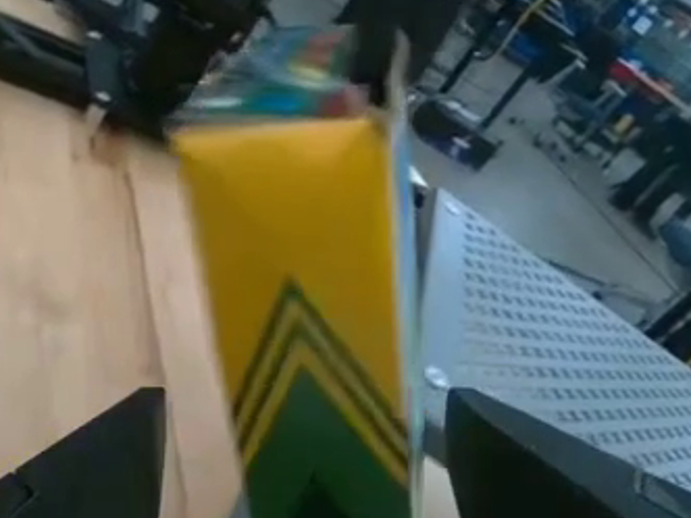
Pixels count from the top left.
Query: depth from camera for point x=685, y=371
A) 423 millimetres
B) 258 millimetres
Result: A
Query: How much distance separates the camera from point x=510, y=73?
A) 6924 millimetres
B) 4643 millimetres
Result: B
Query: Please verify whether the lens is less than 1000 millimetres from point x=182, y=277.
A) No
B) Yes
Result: B
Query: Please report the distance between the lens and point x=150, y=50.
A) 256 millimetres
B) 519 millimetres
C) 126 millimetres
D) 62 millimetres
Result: B
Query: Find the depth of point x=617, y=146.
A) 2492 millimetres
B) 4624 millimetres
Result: B
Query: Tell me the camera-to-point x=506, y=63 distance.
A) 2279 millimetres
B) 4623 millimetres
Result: B
